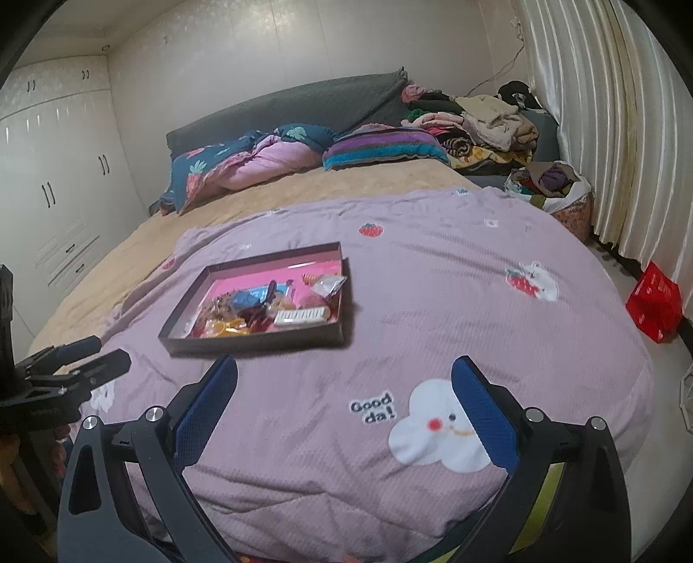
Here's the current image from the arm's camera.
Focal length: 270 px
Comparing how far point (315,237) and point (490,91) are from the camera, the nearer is point (315,237).
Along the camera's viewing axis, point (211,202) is 133.8 centimeters out.
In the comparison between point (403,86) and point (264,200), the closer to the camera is point (264,200).
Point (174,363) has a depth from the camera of 35.3 centimeters.
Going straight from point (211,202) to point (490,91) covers 230.4 centimeters.
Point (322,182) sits 107.0 centimeters from the camera.
